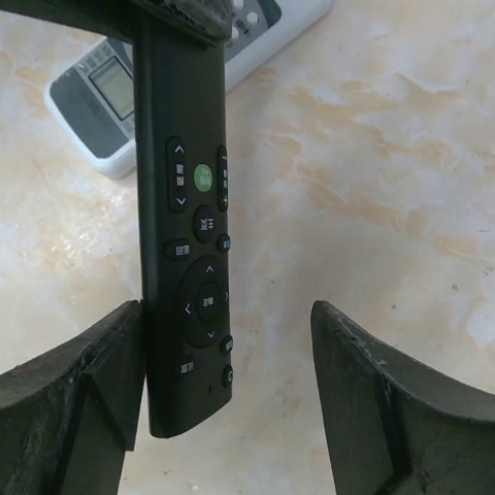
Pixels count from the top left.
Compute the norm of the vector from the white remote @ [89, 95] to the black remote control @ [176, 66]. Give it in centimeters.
8.4

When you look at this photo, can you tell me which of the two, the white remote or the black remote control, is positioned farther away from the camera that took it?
white remote

